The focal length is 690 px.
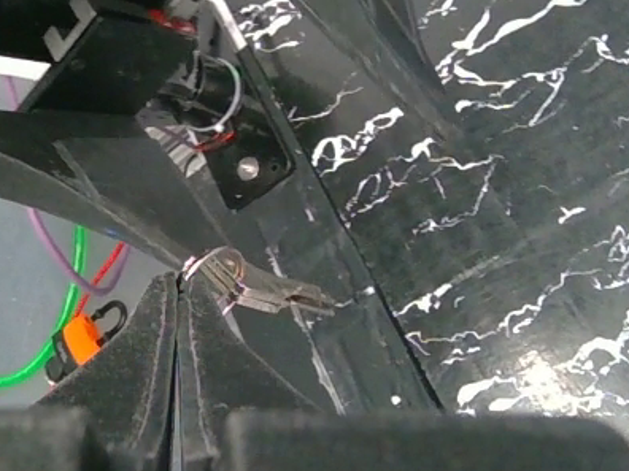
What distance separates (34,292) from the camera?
2.260 ft

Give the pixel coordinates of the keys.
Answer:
[261,291]

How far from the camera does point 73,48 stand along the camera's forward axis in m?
0.190

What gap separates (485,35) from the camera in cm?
49.7

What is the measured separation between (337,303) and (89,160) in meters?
0.344

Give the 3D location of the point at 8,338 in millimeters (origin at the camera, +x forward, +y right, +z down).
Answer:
(702, -329, 113)

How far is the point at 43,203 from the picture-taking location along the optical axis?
0.635 feet

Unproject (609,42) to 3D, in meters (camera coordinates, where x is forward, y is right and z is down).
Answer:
(0.460, 0.179, -0.121)

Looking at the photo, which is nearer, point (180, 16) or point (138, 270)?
point (180, 16)

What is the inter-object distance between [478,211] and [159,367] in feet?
1.364

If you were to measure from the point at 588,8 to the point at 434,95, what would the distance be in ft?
1.113

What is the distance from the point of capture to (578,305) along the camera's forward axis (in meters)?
0.454

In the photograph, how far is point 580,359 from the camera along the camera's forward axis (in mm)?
451

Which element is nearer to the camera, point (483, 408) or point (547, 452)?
point (547, 452)

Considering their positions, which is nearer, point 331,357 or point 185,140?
point 331,357

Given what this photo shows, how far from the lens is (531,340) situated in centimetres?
46.4

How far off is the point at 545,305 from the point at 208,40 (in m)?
0.352

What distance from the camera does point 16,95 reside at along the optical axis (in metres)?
0.738
